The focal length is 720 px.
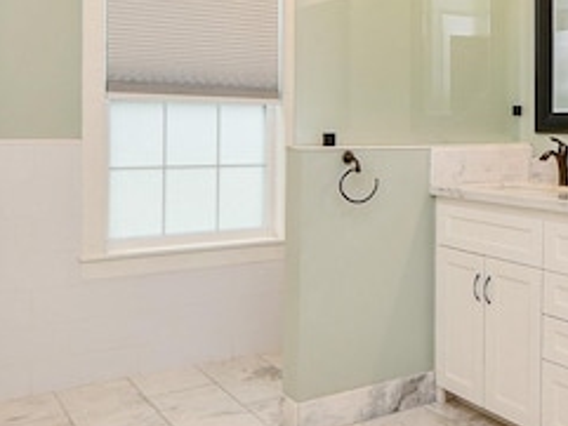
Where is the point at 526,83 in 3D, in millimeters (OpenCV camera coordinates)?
(1171, -623, 3287)

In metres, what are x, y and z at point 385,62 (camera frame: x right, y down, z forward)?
(0.44, -0.64, 2.98)

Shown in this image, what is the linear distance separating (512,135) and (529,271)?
0.99 metres

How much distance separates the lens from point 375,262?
296cm

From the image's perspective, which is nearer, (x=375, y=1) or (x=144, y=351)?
(x=375, y=1)

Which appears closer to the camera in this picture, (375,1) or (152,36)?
(375,1)

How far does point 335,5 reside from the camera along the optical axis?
2.87m

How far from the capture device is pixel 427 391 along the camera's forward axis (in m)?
3.12

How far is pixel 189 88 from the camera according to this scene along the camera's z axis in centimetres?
357

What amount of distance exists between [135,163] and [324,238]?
120 centimetres

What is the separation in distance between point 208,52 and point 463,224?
5.15ft

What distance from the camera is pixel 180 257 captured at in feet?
11.9

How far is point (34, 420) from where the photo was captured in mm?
3154

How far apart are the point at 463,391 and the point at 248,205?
1541 mm

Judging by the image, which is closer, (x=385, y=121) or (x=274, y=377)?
(x=385, y=121)

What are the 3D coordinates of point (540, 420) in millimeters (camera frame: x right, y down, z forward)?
(931, 746, 2536)

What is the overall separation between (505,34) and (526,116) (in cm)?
41

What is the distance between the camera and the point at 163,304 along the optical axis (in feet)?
11.9

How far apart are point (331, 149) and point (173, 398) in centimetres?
133

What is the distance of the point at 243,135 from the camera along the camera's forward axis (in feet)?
12.6

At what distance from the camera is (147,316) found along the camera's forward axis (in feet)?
11.8
